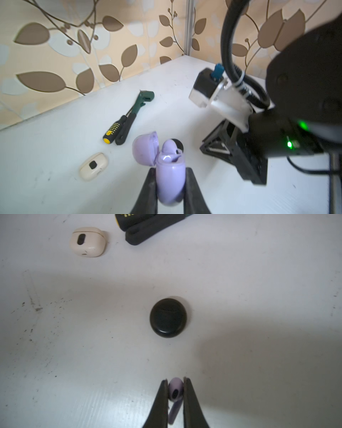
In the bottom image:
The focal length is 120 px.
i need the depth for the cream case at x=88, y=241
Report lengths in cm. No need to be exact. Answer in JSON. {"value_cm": 19}
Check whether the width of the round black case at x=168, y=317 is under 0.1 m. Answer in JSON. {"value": true}
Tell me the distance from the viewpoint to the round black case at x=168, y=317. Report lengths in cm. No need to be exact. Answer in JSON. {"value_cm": 15}
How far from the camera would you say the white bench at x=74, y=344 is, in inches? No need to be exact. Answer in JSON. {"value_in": 7}
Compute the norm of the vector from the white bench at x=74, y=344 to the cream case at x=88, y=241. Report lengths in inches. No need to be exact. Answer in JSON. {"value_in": 6}
